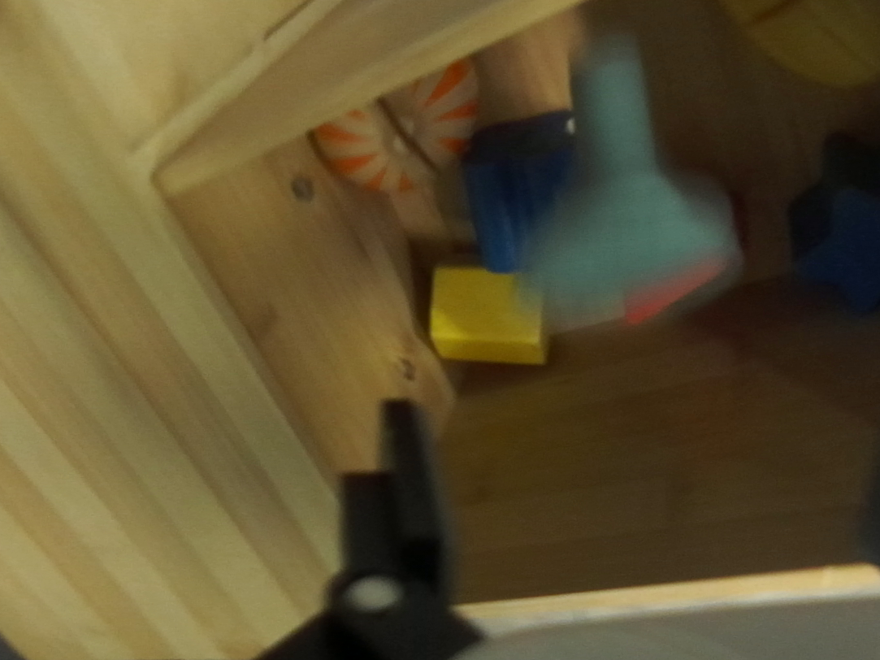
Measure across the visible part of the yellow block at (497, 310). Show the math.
Real size: about 4.1 cm
Endpoints: (427, 307), (543, 313)
Size in pixels = sqrt((543 - 427)^2 + (313 - 307)^2) = 116 px
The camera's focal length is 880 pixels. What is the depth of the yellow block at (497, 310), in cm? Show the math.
Distance from the camera = focal length * real size / size in pixels = 880 * 4.1 / 116 = 31.1 cm
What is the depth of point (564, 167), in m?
0.271
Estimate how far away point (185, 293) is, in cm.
20.5
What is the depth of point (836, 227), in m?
0.258
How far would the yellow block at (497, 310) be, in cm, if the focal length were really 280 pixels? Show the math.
Distance from the camera = focal length * real size / size in pixels = 280 * 4.1 / 116 = 9.9 cm
